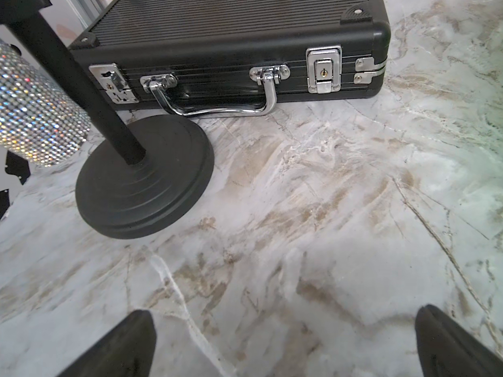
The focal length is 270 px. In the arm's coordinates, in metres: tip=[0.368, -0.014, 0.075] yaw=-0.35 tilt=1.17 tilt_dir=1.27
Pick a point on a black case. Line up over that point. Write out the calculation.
Black case: pixel (201, 23)
Spot straight below the gripper: (299, 349)
Error right in the picture ~ -0.074 m
Error up in the picture ~ 0.229 m
Picture right, in the arm's axes = (cos(yaw), sin(yaw)) = (cos(-0.35), sin(-0.35)) = (0.939, -0.343)
Picture up, in the arm's axes = (-sin(yaw), cos(yaw)) = (0.343, 0.939)
Move = error right * picture right + error up * picture up = -0.074 * (0.939, -0.343) + 0.229 * (0.343, 0.939) = (0.009, 0.240) m
Goal = tip + move = (0.368, -0.014) + (0.009, 0.240) = (0.377, 0.226) m
Distance to move = sqrt(0.009**2 + 0.240**2) = 0.240 m
Lined up already (within 0.02 m)? 0.240 >= 0.02, so no
